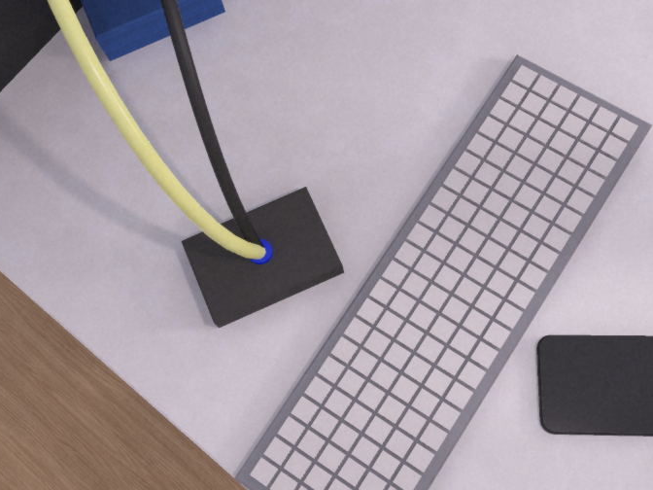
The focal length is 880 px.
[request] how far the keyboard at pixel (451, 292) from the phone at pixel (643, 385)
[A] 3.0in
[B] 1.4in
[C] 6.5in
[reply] [C]
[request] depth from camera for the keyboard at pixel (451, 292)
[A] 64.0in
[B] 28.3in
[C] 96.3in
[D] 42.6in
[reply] [B]
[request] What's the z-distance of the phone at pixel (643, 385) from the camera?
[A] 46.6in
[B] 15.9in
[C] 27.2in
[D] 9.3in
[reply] [C]
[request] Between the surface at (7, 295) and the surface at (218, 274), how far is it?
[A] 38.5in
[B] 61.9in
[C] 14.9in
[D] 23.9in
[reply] [A]
